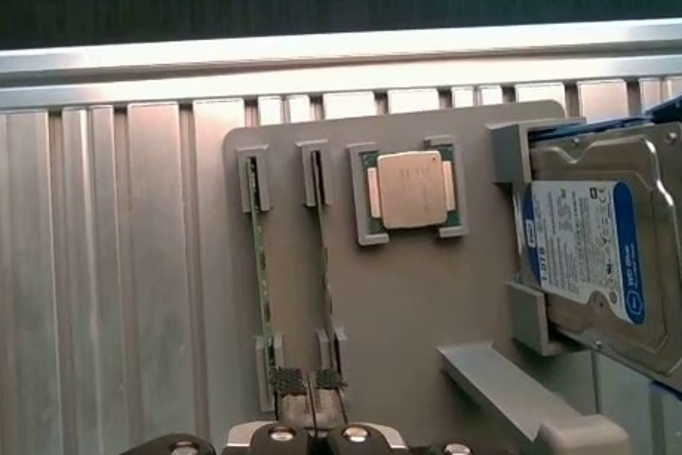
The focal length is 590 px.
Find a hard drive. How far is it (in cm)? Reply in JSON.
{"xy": [644, 277], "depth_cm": 23.1}
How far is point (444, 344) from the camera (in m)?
0.348
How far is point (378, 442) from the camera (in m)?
0.107
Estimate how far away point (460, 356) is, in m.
0.335
